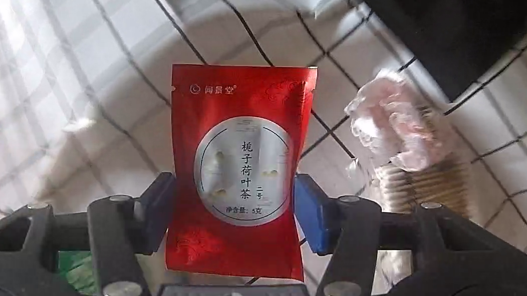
Estimate the red sachet's real width, not how big it looks in the image. Measure in millimetres. Just the number.
42

What depth does the camera see the red sachet at, in millimetres? Just the number.
128

